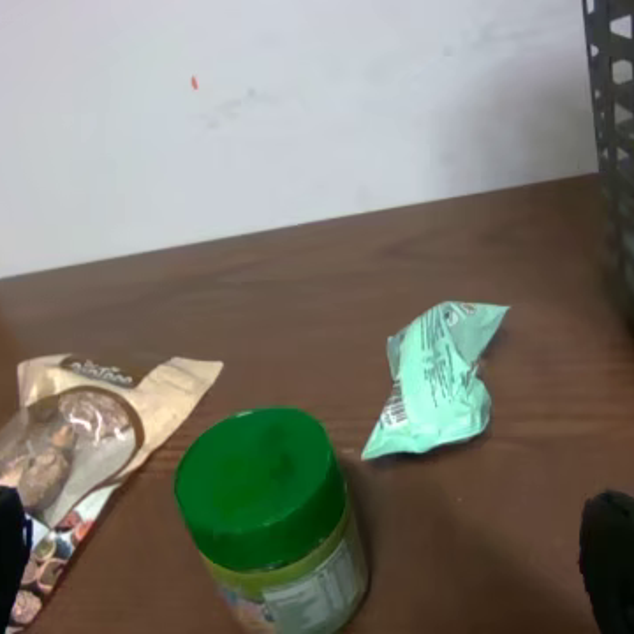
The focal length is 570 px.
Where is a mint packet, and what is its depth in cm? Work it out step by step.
Location: (435, 407)
Endpoints: (391, 375), (487, 392)
Apparent size = sqrt((487 - 391)**2 + (392 - 375)**2) = 97 px
Actual size ~ 5.0 cm
Depth = focal length * actual size / apparent size = 570 * 5.0 / 97 = 29.4 cm
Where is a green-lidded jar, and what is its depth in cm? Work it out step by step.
Location: (265, 502)
Endpoints: (201, 554), (349, 498)
Apparent size = sqrt((349 - 201)**2 + (554 - 498)**2) = 158 px
Actual size ~ 6.1 cm
Depth = focal length * actual size / apparent size = 570 * 6.1 / 158 = 22.0 cm
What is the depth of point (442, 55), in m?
0.527
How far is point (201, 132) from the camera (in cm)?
59.5
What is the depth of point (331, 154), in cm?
59.1
